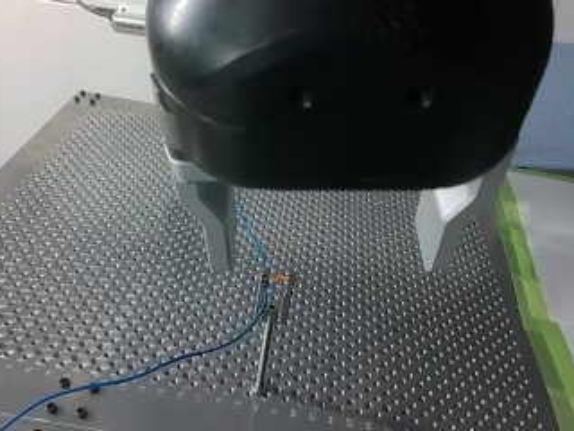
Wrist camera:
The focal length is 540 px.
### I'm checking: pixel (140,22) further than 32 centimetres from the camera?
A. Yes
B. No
A. Yes

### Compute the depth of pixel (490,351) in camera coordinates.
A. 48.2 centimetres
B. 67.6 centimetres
B. 67.6 centimetres

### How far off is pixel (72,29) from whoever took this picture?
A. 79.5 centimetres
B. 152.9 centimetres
B. 152.9 centimetres

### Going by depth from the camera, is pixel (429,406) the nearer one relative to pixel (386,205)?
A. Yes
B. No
A. Yes

